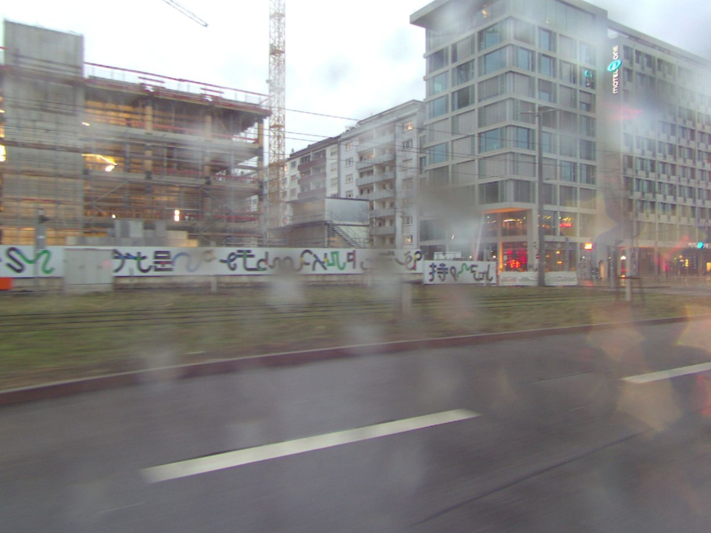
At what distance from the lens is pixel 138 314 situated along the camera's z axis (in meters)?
14.7

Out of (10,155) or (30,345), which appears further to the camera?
(10,155)

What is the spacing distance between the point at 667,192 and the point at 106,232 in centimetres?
7853

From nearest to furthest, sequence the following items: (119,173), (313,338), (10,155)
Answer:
(313,338)
(10,155)
(119,173)

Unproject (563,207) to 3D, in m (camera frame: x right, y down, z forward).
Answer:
(26.31, -7.27, 70.32)

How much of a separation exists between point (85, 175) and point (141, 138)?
6.33 m

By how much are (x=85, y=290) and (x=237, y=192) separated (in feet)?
96.5

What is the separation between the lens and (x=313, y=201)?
5923 cm

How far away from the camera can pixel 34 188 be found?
38.0 meters

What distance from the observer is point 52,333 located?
1072cm

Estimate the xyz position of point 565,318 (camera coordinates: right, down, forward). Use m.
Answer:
(4.83, 1.16, 12.82)

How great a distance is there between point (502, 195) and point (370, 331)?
57743mm

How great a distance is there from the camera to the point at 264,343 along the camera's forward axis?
855cm

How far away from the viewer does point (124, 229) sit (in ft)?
118

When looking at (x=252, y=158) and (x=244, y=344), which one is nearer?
(x=244, y=344)

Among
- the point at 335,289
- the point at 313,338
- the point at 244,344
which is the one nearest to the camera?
the point at 244,344

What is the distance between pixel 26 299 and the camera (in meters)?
19.9

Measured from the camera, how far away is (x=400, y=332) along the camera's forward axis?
982 cm

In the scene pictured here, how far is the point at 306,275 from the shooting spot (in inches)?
1655

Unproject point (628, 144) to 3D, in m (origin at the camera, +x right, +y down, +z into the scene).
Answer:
(36.80, -15.97, 75.57)

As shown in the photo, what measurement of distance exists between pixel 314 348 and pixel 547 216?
66148mm

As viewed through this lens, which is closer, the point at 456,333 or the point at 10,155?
the point at 456,333

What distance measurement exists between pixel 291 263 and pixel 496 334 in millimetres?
32075
